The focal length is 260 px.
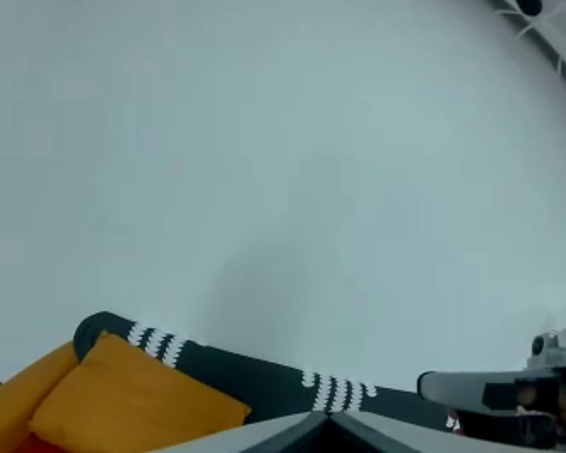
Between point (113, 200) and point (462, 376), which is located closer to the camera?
point (462, 376)

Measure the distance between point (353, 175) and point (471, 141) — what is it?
0.585 metres

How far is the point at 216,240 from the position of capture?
835 mm

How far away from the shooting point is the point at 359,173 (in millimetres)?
885

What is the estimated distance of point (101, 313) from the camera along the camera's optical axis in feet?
2.523

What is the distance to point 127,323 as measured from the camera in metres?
0.766

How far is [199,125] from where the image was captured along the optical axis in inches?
33.57

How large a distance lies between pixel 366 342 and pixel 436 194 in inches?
25.24

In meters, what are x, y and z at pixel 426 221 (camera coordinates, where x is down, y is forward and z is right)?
(-0.038, 0.895, 0.538)

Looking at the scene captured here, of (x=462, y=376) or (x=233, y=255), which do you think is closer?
(x=462, y=376)

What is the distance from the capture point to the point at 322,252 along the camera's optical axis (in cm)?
85.8

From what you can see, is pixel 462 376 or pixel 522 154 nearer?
pixel 462 376

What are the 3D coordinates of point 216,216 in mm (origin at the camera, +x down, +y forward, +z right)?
(-35, 840, -212)

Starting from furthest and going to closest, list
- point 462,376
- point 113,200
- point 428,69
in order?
point 428,69 → point 113,200 → point 462,376

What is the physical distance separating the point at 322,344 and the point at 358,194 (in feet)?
1.800

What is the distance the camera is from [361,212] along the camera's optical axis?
2.877 feet

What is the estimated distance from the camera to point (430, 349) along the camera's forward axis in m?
0.864

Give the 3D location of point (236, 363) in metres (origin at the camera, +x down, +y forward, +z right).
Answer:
(0.444, 0.779, -0.167)

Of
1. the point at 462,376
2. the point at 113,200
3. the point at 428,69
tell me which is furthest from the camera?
the point at 428,69

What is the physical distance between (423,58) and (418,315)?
107.6cm

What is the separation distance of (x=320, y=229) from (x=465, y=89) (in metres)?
0.929

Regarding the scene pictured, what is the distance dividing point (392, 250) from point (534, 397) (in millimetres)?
803

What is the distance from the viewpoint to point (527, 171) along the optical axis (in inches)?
37.85
